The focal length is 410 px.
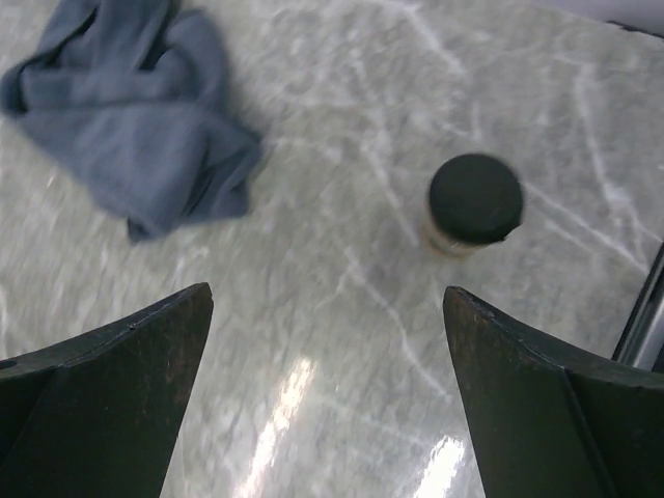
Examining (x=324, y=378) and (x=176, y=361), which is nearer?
(x=176, y=361)

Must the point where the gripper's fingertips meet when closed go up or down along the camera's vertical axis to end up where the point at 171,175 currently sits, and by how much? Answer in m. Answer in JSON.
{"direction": "up", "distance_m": 0.061}

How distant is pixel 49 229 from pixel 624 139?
0.433 m

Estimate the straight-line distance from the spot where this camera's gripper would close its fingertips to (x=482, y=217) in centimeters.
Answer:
7.6

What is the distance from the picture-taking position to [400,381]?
27.1cm

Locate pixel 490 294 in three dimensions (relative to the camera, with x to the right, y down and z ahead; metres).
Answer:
(0.099, 0.031, 0.268)

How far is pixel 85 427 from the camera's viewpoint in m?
0.079

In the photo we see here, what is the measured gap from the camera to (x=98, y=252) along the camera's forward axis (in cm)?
32.0

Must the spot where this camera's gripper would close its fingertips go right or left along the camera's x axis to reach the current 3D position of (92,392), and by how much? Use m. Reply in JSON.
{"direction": "left", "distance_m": 0.044}

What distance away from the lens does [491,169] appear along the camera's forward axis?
0.571ft

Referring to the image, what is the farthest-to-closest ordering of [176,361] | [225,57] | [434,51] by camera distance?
[225,57] → [434,51] → [176,361]

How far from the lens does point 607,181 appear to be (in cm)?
26.3

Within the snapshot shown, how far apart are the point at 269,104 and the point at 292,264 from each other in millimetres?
124

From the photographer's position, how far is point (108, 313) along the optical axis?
312mm

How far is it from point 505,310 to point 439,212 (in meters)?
0.124

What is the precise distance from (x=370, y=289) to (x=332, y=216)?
0.193 ft

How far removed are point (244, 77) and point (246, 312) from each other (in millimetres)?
181

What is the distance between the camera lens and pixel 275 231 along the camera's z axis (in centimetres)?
29.7

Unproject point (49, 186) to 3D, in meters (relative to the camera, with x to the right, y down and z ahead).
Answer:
(-0.241, -0.050, 0.335)

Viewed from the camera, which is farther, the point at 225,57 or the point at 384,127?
the point at 225,57

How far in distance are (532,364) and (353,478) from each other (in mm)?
231

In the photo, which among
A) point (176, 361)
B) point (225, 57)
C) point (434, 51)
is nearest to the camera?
point (176, 361)

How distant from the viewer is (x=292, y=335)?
0.286 metres

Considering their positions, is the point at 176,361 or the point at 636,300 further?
the point at 636,300

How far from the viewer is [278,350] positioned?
0.287m

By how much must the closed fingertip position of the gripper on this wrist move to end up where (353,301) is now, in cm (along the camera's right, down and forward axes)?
(1.5, 1.9, 13.3)

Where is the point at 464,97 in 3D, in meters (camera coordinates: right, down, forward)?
(0.087, -0.105, 0.286)
